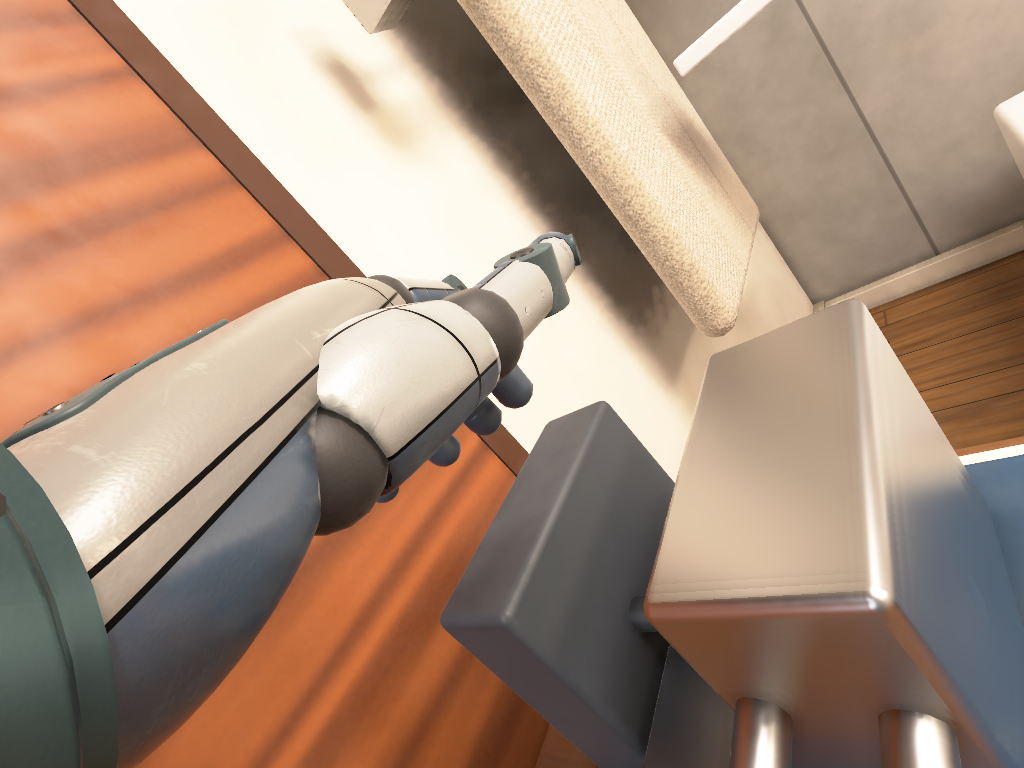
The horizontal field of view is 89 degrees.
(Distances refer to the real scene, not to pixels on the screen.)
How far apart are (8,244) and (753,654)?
0.422 metres

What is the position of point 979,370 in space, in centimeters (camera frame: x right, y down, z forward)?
(125.4, -3.6, 139.7)

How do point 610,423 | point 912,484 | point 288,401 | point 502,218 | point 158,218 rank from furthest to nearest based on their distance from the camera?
point 502,218 > point 158,218 > point 610,423 > point 912,484 > point 288,401

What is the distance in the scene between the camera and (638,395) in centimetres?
97.5

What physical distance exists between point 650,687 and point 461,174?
791 millimetres

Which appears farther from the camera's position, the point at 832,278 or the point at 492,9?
the point at 832,278

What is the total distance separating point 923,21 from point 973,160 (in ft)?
1.430

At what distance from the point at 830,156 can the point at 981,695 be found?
201.0 centimetres

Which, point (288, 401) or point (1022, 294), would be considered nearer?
point (288, 401)

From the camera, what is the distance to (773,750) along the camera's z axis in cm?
14.7

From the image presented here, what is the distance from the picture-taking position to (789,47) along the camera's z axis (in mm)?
1586

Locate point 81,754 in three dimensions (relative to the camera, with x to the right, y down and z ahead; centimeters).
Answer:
(-3.6, 3.1, 4.4)

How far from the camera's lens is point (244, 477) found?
63 mm

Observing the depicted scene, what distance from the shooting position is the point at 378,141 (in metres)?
0.749

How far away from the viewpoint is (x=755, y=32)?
159.8 centimetres

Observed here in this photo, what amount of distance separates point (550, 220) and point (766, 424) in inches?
33.89

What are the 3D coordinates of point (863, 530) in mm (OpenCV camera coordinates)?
(87, 36, 128)

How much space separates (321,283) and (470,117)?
928 mm

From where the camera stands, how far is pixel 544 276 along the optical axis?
0.133 metres

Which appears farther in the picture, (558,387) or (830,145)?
(830,145)

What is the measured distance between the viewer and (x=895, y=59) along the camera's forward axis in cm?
150.6

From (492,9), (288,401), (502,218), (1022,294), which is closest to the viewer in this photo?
(288,401)

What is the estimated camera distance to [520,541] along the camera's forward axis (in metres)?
0.236
